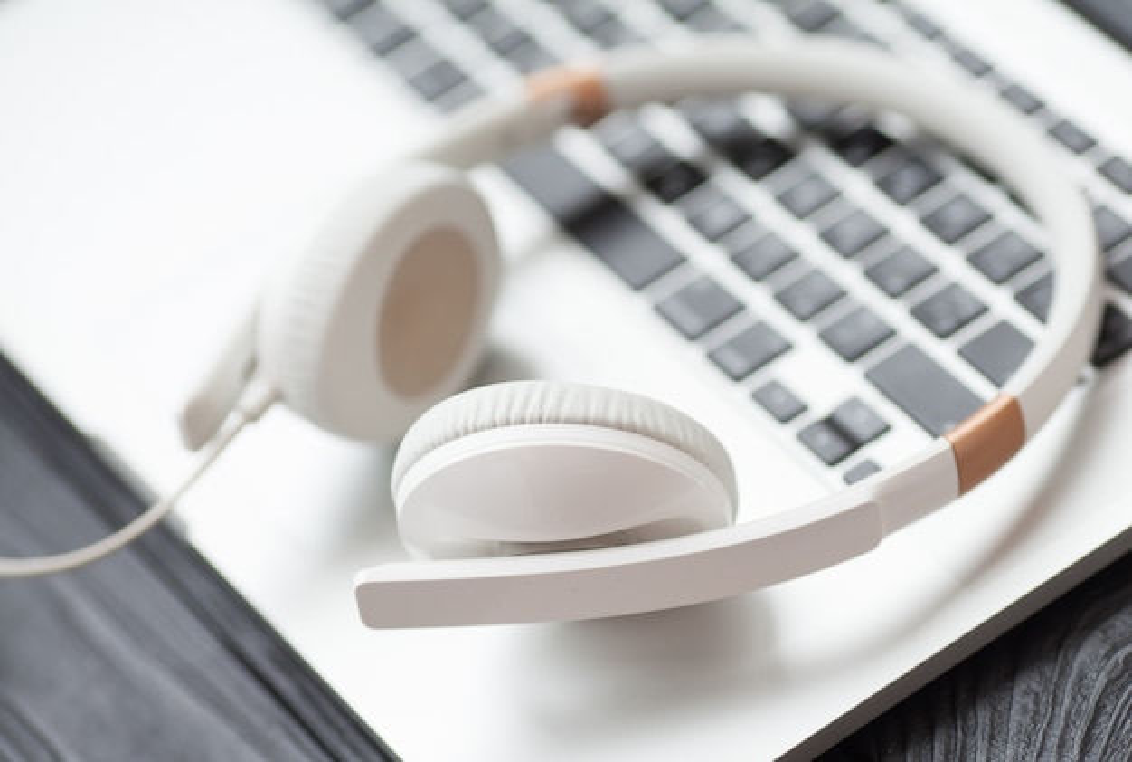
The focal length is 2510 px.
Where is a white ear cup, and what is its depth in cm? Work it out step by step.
Pixel: (556, 473)
Edge pixels: (393, 476), (729, 466)
Size in the image = √((729 − 393)² + (476 − 466)²) = 336 px
True size ≈ 6.9 cm
Distance from the camera = focal length × true size ÷ size in the image = 2510 × 6.9 ÷ 336 = 51.5 cm
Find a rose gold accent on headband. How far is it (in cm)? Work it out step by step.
Pixel: (986, 440)
Edge pixels: (959, 493), (1015, 400)
Size in the image = √((1015 − 959)² + (493 − 400)²) = 109 px
True size ≈ 2.4 cm
Distance from the camera = focal length × true size ÷ size in the image = 2510 × 2.4 ÷ 109 = 55.3 cm
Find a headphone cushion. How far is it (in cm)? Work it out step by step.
Pixel: (561, 409)
Edge pixels: (424, 417), (716, 438)
Size in the image = √((716 − 424)² + (438 − 417)²) = 293 px
True size ≈ 6.0 cm
Distance from the camera = focal length × true size ÷ size in the image = 2510 × 6.0 ÷ 293 = 51.4 cm
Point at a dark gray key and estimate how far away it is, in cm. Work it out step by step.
Pixel: (594, 216)
Edge pixels: (516, 156), (666, 272)
Size in the image = √((666 − 516)² + (272 − 156)²) = 190 px
True size ≈ 5.0 cm
Distance from the camera = focal length × true size ÷ size in the image = 2510 × 5.0 ÷ 190 = 66.1 cm
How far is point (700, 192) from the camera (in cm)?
66.3
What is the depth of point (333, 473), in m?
0.607
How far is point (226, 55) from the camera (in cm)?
71.9
